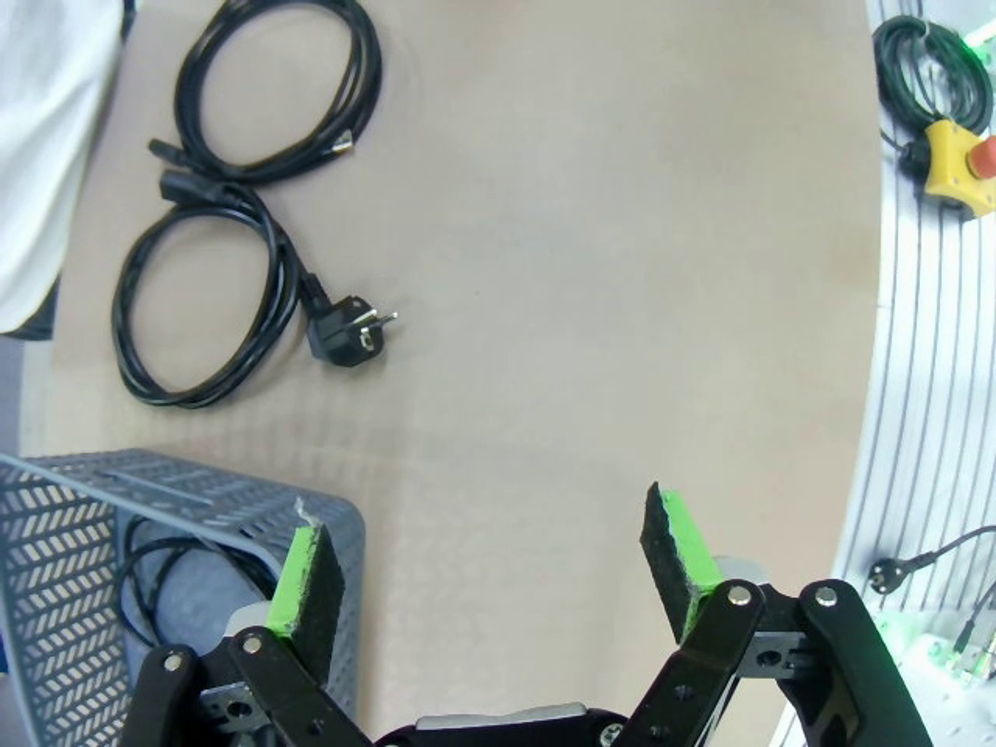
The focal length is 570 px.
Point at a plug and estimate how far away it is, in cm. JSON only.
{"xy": [344, 327], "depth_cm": 30.0}
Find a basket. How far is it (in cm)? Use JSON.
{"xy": [64, 505], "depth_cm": 29.4}
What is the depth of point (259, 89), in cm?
33.5
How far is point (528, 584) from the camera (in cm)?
32.5
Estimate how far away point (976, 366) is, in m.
0.425
